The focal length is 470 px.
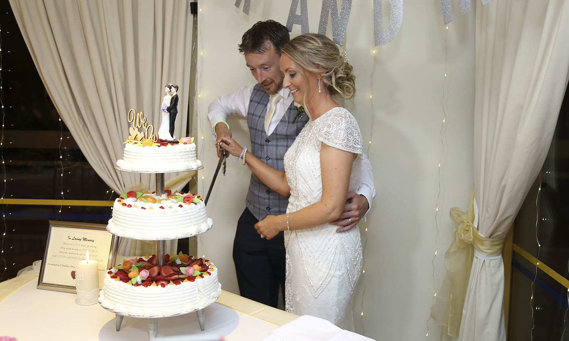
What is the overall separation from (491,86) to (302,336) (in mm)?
1467

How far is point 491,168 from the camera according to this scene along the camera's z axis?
2117mm

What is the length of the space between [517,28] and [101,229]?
1.88m

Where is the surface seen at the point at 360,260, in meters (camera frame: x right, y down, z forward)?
(0.33, 0.39, 2.04)

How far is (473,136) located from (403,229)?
0.63 m

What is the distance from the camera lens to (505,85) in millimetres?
1979

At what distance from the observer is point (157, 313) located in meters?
1.38

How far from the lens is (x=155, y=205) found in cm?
143

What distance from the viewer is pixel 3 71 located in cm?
309

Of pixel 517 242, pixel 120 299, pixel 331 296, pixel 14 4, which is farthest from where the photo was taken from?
pixel 14 4

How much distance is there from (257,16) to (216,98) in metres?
0.53

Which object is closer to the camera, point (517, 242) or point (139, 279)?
point (139, 279)

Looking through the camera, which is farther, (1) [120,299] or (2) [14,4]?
(2) [14,4]

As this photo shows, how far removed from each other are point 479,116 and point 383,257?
0.94m

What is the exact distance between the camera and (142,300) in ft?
4.53

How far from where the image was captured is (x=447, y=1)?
84.7 inches

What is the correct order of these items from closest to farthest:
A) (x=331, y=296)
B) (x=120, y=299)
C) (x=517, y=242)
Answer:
(x=120, y=299), (x=331, y=296), (x=517, y=242)

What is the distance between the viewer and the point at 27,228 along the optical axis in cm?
325

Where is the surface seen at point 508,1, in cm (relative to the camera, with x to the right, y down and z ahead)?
(96, -72, 200)

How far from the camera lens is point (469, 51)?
2430 mm

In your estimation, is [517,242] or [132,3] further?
[132,3]

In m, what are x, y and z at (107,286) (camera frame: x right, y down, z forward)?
(-0.54, 0.36, 1.45)

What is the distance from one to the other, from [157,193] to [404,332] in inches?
70.6
